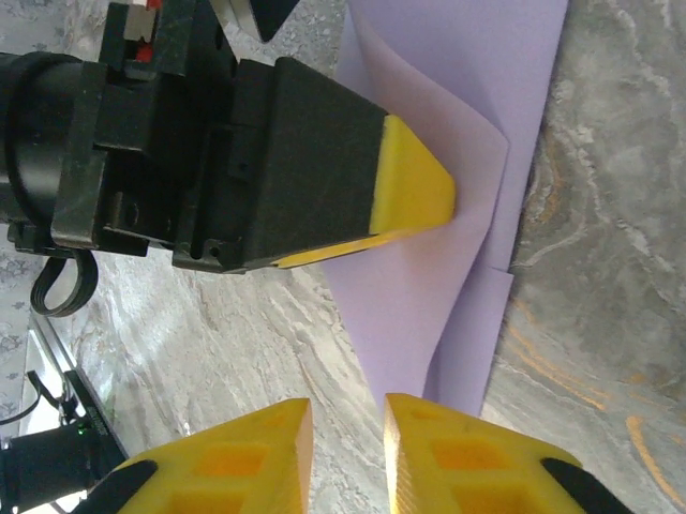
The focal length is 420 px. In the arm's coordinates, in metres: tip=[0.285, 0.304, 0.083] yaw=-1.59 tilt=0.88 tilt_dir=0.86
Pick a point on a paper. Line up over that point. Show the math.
Paper: at (430, 59)
Going straight down, the gripper lands at: (481, 370)
Gap right in the image ≈ -0.012 m
Gap up in the image ≈ 0.113 m
Image right, in the arm's axes = (cos(yaw), sin(yaw)) = (cos(-1.59), sin(-1.59)) = (-0.019, -1.000)
Image up, in the arm's axes = (-sin(yaw), cos(yaw)) = (1.000, -0.019)
Move = gap right × image right + gap up × image up = -0.012 × (-0.019, -1.000) + 0.113 × (1.000, -0.019) = (0.113, 0.010) m
Target = tip + move = (0.285, 0.304) + (0.113, 0.010) = (0.398, 0.314) m
Length of the move = √(0.113² + 0.010²) = 0.113 m
Already lined up (within 0.02 m)? 0.113 ≥ 0.02, so no
